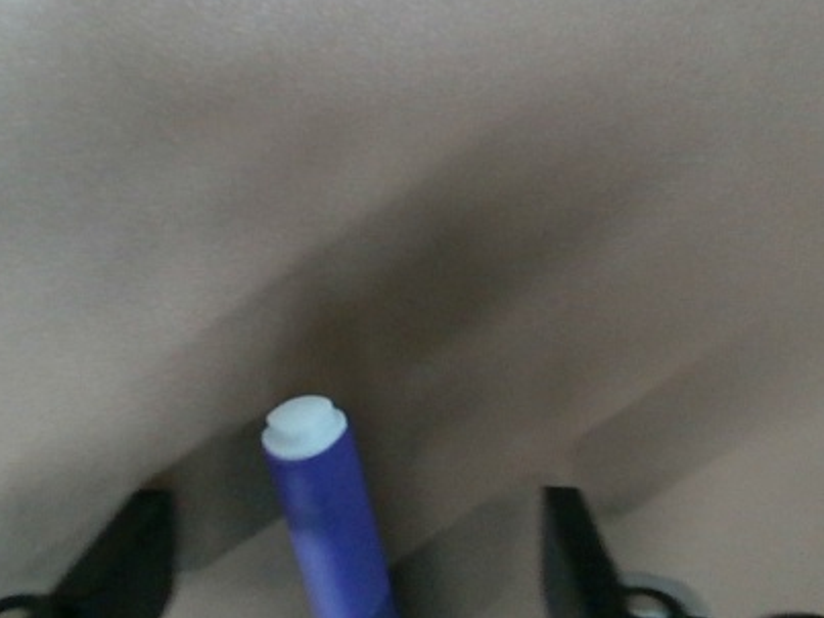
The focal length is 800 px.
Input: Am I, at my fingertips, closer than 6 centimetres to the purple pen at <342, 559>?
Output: Yes
